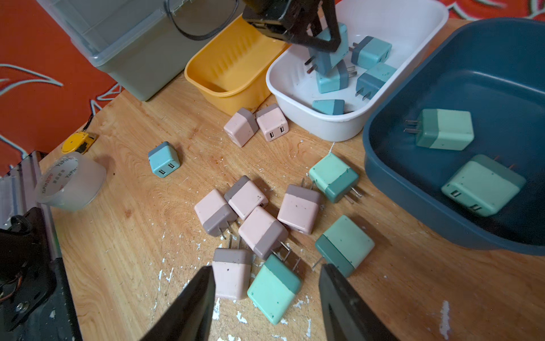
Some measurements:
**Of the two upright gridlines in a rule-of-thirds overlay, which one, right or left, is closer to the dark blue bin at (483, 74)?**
Right.

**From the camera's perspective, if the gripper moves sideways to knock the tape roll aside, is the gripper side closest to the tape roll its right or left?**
Left.

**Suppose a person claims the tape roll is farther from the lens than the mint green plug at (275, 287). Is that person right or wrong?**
Right.

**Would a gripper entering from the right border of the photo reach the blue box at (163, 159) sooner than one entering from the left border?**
No.

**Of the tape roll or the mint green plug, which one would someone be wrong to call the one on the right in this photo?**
The tape roll.

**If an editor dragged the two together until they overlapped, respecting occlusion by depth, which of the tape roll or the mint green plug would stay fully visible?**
The mint green plug.

